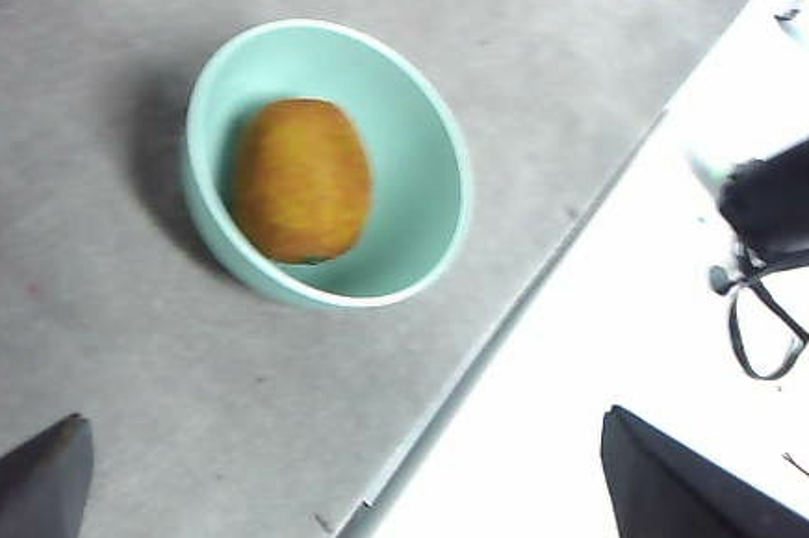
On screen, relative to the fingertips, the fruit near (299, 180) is higher.
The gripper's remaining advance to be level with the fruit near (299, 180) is 20.7 cm.
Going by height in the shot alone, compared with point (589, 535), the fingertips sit higher.
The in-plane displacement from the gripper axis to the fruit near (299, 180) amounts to 2.1 cm left and 2.5 cm down.
